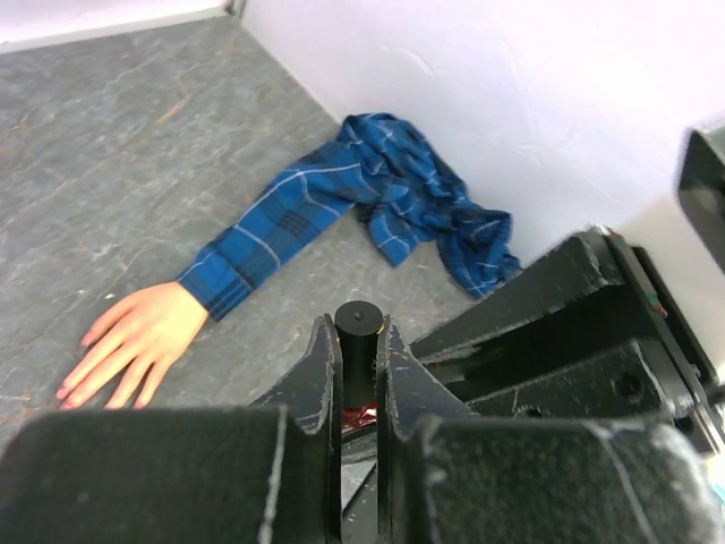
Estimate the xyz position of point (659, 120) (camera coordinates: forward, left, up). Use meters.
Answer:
(0.601, -0.398, 0.209)

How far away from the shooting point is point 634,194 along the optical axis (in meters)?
0.666

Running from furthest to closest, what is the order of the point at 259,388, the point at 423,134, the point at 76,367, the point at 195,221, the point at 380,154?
the point at 423,134
the point at 380,154
the point at 195,221
the point at 259,388
the point at 76,367

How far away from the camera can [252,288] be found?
0.524 metres

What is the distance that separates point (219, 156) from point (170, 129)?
0.247ft

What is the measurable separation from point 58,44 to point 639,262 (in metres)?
0.762

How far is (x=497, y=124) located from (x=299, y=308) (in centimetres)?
43.7

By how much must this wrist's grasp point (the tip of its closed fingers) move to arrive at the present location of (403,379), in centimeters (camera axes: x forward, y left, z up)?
(-5.5, -0.9, -0.4)

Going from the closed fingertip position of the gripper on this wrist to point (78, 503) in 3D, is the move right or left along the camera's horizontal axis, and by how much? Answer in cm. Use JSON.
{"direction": "left", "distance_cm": 1.9}

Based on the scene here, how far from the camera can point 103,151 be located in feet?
1.850

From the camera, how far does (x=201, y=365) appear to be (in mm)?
498

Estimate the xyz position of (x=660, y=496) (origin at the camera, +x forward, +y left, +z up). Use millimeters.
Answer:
(31, -21, -16)

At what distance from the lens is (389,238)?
0.715 m

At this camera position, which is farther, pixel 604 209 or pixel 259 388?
pixel 604 209

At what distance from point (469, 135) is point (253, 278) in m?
0.456

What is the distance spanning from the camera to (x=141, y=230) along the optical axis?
1.766ft

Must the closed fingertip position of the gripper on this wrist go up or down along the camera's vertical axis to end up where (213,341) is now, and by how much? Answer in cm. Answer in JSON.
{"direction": "down", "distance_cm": 6.1}

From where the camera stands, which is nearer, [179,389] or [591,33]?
[179,389]

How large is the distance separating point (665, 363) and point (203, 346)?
47.5cm

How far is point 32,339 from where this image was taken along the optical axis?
17.00 inches

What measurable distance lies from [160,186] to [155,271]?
0.127 metres

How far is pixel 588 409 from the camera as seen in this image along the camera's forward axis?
0.133 m

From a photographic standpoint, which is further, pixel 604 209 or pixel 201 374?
pixel 604 209

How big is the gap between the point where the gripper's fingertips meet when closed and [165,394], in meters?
0.397

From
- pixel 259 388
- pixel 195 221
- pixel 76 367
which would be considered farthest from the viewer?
pixel 195 221

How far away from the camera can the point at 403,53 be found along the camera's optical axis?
738 millimetres

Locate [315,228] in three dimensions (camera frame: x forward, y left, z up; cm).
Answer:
(60.1, 7.2, 6.1)
